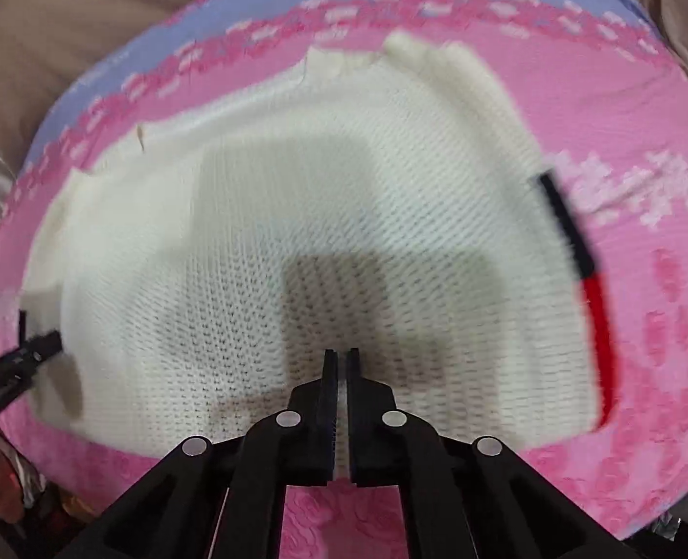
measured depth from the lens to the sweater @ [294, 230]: 15.0 cm
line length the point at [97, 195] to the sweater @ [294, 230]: 22.3 cm
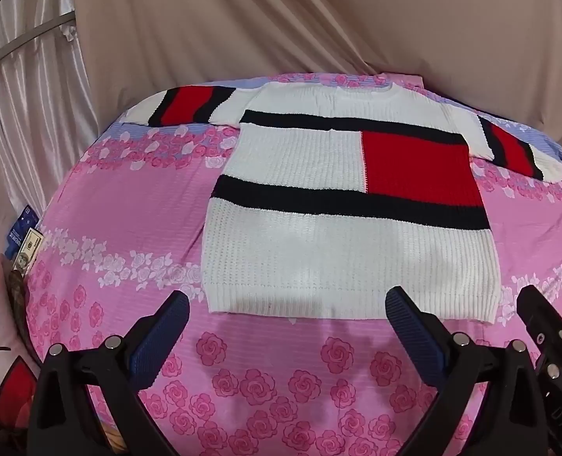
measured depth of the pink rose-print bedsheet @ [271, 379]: 19.9 cm
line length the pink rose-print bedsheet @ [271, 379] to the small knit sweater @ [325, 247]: 15.5 cm
